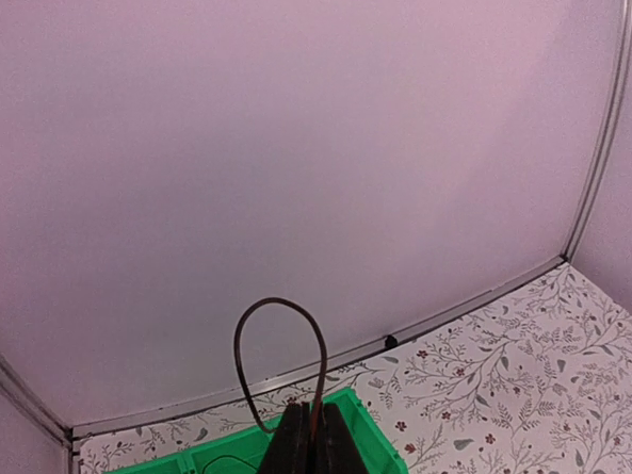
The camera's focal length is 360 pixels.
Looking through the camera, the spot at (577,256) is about 78.9 centimetres away.
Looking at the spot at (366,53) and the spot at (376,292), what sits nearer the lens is the spot at (366,53).
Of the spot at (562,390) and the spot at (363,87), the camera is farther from the spot at (562,390).
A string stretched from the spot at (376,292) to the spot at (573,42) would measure 56.3 centimetres.
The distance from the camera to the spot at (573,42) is 45.7 centimetres.
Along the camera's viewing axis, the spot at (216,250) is 41.8 centimetres out.
